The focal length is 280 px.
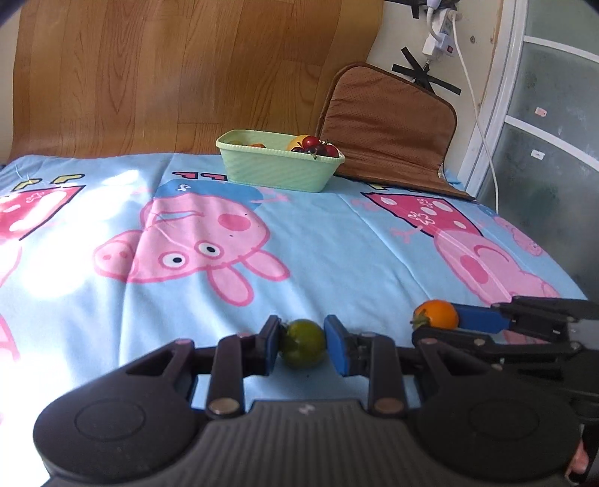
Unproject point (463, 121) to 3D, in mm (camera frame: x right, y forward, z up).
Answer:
(440, 628, 385)

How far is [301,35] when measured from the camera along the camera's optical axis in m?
0.391

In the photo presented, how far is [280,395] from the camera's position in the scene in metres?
0.133

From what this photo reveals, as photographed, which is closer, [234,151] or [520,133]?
[234,151]

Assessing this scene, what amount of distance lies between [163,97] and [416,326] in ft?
1.752

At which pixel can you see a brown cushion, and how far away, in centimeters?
(389, 127), 56.2 centimeters

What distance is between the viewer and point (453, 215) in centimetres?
42.2

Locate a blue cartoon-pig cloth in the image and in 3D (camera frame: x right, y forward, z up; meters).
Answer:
(322, 239), at (0.014, 0.267, 0.017)

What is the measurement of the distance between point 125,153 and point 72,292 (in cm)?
38.6

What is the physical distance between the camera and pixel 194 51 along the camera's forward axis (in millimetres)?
363

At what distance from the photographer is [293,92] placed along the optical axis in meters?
0.480

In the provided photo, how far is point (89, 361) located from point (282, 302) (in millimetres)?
132

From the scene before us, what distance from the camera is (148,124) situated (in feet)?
1.391

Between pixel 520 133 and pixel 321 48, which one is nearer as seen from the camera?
pixel 321 48

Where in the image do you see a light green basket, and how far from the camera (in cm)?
(279, 161), 32.7 cm

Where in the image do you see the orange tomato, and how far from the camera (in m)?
[436, 315], 0.175 m

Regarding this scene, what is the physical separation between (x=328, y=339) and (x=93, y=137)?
1.845 ft

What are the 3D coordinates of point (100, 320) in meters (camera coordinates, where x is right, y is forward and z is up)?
(-0.128, 0.135, -0.039)

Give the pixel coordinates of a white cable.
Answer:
(479, 127)

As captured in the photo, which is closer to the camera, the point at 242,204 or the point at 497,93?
the point at 242,204

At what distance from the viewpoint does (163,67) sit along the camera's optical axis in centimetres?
36.4

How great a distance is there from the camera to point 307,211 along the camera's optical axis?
0.311 m

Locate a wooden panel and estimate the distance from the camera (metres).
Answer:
[180, 71], 0.380 metres
